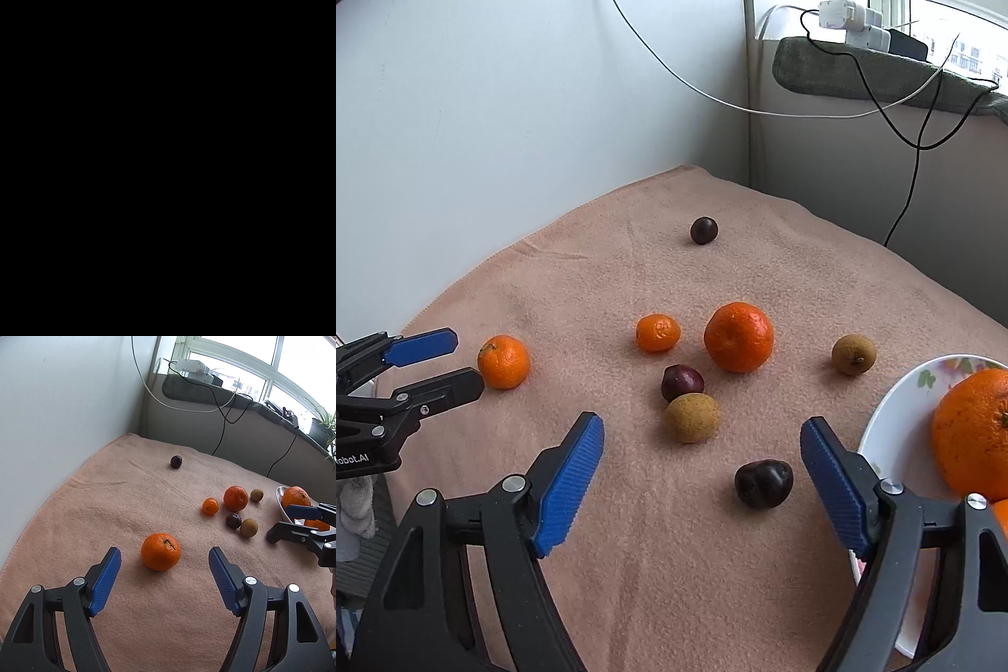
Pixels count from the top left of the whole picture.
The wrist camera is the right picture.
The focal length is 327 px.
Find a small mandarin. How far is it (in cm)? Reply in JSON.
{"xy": [658, 333], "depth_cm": 20.2}
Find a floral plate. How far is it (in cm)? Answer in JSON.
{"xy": [898, 423], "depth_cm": 14.0}
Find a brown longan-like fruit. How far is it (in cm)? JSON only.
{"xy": [691, 417], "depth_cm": 15.8}
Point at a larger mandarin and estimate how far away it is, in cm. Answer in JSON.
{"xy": [737, 336], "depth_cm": 17.8}
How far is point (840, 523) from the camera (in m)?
0.07
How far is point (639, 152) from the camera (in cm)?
35.0
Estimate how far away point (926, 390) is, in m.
0.15
